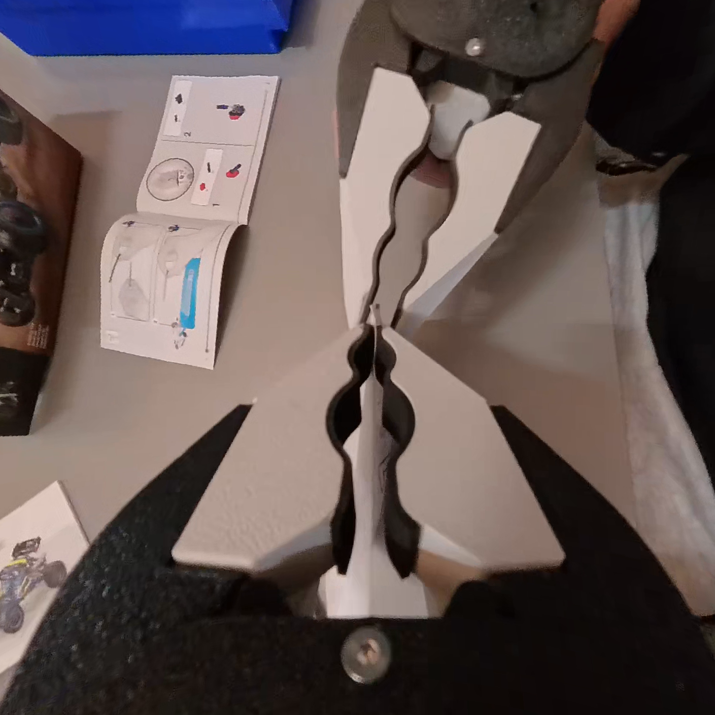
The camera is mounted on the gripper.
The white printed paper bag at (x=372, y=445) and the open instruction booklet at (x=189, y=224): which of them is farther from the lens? open instruction booklet
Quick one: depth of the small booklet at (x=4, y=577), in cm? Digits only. 32.7
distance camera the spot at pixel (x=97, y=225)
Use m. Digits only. 0.378
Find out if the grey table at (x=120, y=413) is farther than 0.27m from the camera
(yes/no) yes
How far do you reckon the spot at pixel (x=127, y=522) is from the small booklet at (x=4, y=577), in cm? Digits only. 38.1
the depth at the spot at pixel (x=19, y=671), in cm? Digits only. 5.2
